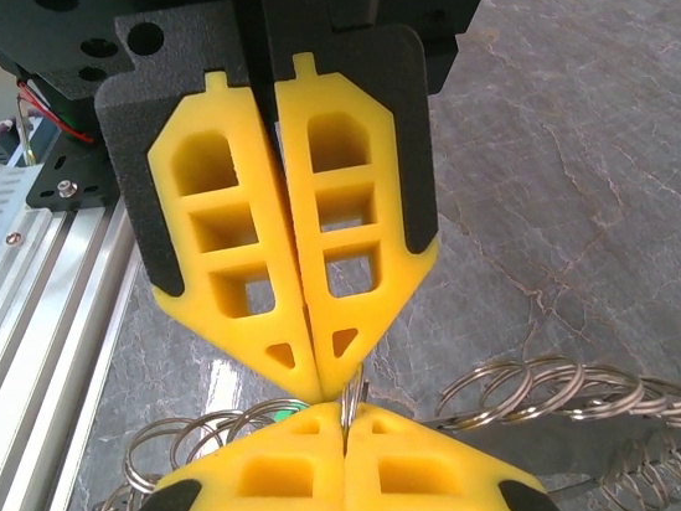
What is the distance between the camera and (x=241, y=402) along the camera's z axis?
25.2 centimetres

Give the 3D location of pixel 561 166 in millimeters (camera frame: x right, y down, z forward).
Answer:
(148, -59, 319)

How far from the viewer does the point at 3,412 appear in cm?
27.0

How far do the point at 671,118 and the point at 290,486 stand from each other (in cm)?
37.6

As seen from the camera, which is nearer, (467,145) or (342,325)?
(342,325)

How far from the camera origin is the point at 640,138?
32.5cm

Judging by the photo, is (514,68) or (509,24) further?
(509,24)

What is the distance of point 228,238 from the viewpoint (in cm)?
9.7

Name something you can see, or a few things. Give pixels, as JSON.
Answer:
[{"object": "small wire ring", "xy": [352, 397]}]

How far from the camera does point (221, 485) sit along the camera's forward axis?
64 millimetres

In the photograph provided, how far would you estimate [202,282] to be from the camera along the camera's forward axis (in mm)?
88

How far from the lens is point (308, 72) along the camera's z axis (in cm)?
8.2

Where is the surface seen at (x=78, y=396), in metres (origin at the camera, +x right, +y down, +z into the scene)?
(-0.144, 0.077, 0.269)

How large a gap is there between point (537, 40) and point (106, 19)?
41.4 cm

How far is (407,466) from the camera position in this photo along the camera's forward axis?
0.235 feet

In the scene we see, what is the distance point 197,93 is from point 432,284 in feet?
0.708

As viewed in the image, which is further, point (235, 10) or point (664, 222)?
point (664, 222)

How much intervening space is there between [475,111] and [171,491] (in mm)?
356
